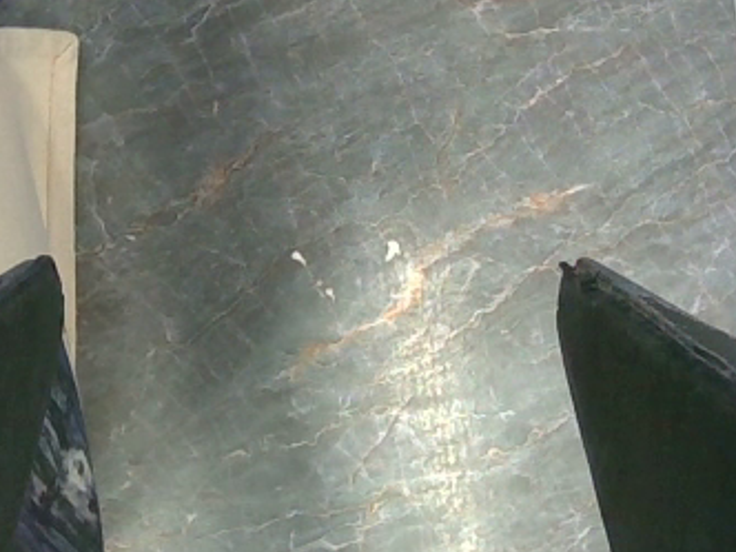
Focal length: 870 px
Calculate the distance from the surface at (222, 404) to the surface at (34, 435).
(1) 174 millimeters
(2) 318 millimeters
2
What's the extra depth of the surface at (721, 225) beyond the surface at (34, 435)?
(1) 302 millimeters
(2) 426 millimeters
1
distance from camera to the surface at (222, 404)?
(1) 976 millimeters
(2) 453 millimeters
2
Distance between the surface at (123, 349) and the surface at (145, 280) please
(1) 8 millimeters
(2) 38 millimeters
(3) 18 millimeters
2
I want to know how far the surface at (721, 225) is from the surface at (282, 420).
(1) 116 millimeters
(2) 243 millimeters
2
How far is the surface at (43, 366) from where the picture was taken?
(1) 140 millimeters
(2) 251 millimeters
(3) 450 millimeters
1
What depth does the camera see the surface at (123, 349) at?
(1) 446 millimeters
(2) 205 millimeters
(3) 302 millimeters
1
